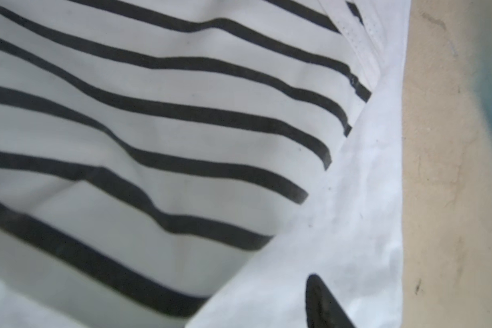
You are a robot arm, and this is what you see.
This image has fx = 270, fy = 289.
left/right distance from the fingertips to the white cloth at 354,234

right: 55 millimetres

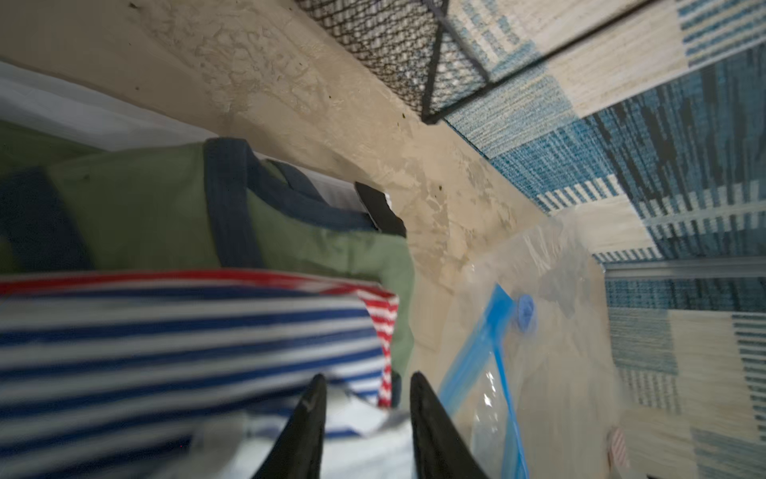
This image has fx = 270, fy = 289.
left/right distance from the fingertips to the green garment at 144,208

left: 95 millimetres

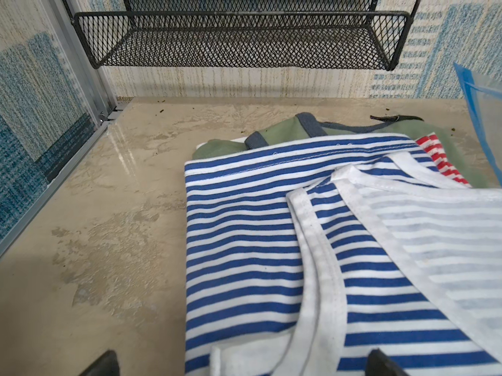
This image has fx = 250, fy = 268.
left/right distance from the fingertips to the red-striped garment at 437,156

right: 160 millimetres

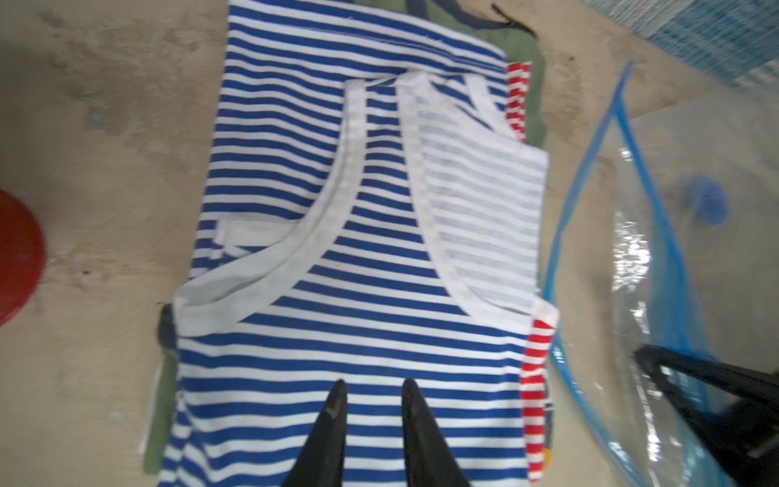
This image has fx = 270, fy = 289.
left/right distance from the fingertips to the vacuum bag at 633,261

right: 261 millimetres

